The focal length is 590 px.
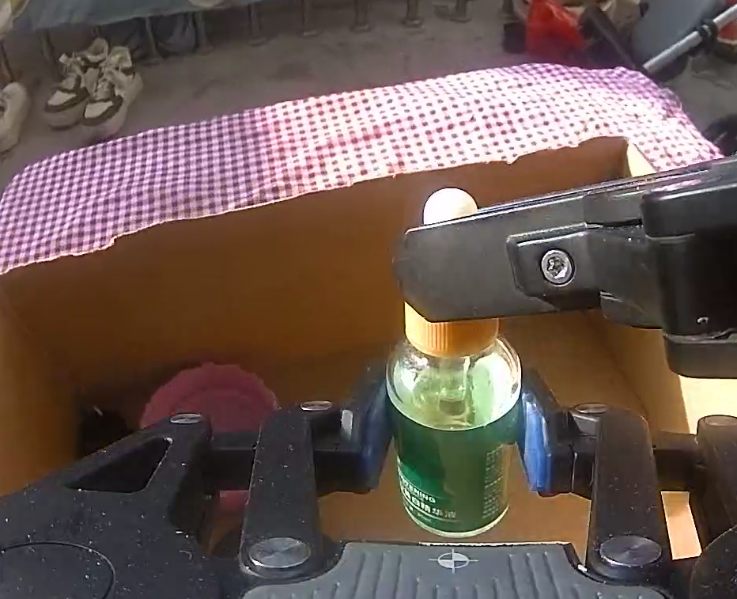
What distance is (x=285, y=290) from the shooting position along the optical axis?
258mm

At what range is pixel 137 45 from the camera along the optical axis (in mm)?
1288

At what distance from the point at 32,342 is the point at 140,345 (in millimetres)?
52

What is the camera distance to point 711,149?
382 millimetres

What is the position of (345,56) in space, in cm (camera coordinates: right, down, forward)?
(-6.6, -56.6, 132.0)

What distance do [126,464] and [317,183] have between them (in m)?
0.32

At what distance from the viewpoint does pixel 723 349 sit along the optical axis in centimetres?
6.5

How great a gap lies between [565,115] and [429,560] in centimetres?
40.9

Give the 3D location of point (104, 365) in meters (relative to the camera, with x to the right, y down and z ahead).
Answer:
(-0.126, 0.033, 0.263)

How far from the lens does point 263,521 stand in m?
0.07

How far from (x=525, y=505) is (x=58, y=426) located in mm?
214

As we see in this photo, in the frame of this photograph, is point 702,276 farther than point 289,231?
No

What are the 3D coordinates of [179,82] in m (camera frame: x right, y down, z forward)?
(-0.455, -0.490, 1.281)

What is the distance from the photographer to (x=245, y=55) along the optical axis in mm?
1335

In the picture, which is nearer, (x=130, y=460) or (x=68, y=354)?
(x=130, y=460)

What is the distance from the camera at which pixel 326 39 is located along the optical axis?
4.498 feet

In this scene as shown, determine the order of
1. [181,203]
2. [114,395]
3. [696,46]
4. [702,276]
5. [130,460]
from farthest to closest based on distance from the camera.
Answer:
[696,46]
[181,203]
[114,395]
[130,460]
[702,276]

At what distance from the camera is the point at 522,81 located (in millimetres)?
444

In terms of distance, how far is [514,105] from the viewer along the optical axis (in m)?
0.42

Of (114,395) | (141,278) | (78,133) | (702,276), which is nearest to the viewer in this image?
(702,276)

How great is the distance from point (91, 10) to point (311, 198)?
129.7cm

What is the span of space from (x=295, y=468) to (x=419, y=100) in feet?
1.27

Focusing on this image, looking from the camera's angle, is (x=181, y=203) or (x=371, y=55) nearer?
(x=181, y=203)
